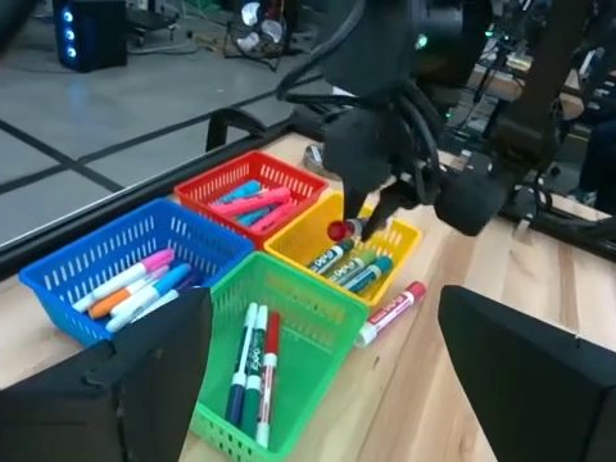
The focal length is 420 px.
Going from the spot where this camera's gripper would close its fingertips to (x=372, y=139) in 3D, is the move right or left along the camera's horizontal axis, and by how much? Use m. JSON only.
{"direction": "right", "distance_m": 0.041}

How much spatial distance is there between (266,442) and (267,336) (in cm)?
9.0

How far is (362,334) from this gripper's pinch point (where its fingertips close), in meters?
0.283

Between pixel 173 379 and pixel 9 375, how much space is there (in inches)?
11.67

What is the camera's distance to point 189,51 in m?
4.271

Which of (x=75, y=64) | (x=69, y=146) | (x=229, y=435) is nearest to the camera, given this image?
(x=229, y=435)

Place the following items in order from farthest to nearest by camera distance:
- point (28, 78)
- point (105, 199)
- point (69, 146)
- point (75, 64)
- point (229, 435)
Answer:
point (75, 64)
point (28, 78)
point (69, 146)
point (105, 199)
point (229, 435)

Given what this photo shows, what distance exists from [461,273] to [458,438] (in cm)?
22.6

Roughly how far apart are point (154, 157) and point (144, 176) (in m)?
0.244

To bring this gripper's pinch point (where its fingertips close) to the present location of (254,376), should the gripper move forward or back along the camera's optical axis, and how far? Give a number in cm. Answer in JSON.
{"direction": "forward", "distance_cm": 21.0}

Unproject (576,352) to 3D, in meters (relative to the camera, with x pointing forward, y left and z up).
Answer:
(0.070, -0.045, -0.020)

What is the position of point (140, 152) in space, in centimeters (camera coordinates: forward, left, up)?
(237.9, 97.4, 45.8)

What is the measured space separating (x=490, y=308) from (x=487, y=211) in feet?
0.833

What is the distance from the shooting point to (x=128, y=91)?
3.098 meters

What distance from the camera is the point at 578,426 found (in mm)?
64

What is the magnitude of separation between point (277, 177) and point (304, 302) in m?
0.216

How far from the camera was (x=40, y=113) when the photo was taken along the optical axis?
253.1cm

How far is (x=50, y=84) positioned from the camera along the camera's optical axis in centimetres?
293.0

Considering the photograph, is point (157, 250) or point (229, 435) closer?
point (229, 435)

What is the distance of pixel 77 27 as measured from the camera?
10.079 ft

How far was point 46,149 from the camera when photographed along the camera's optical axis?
2.195 meters

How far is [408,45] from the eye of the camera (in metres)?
0.254

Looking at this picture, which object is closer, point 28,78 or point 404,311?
point 404,311

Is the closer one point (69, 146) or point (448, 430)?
point (448, 430)

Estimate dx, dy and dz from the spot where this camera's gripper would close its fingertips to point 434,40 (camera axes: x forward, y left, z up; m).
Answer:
(0.166, -0.077, 0.145)

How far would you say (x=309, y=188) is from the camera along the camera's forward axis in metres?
0.519

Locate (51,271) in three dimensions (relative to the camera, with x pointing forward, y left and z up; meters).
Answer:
(0.316, 0.201, -0.032)
